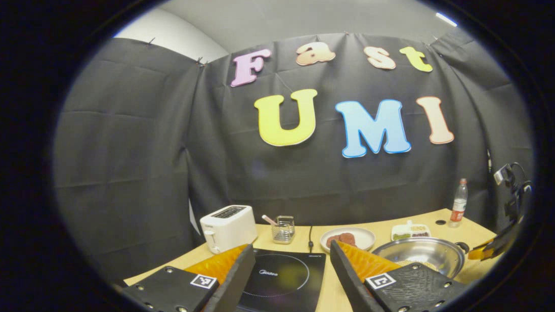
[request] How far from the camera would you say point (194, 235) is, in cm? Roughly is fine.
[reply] I'd estimate 84 cm.
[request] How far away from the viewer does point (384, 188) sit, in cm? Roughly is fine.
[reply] I'd estimate 66 cm.
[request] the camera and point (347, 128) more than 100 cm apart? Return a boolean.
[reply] false
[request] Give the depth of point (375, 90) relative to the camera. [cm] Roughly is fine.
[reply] Looks like 72 cm.
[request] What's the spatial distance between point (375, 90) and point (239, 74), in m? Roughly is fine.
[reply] Best guess: 0.89 m.
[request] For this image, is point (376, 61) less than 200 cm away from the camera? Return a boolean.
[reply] true
